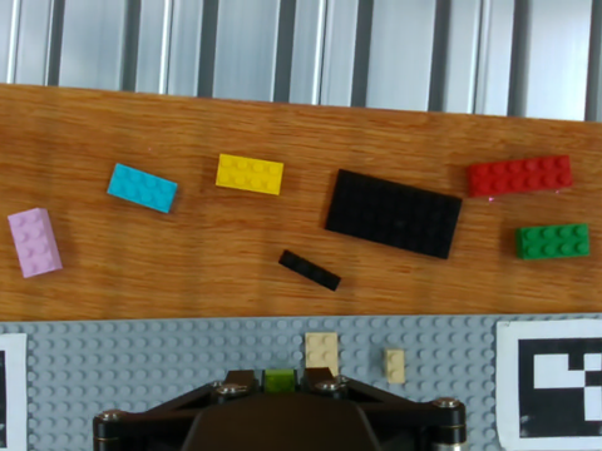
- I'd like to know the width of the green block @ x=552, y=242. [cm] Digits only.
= 1.5
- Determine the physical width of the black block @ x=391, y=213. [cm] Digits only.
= 3.0
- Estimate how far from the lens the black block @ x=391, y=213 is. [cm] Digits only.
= 28.4
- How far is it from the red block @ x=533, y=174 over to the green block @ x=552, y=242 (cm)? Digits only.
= 3.4
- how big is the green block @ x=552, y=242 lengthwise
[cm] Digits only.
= 3.4
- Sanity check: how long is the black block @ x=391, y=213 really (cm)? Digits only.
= 6.2
